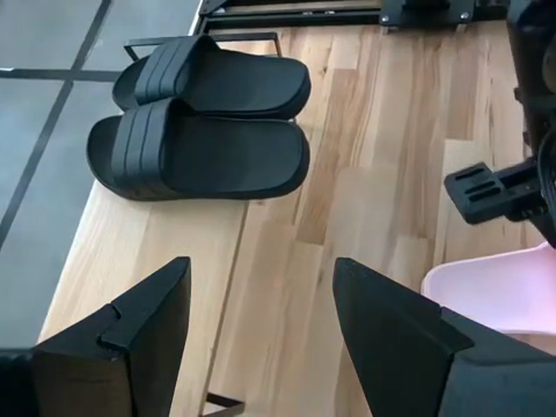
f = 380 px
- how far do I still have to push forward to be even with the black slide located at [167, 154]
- roughly 27.2 cm
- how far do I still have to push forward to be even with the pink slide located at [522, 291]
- roughly 25.8 cm
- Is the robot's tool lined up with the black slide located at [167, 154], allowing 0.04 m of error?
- no
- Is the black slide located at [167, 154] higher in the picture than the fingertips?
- yes
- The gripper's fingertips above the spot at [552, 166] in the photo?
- no
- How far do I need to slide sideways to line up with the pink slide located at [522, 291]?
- 30.5 cm to the right
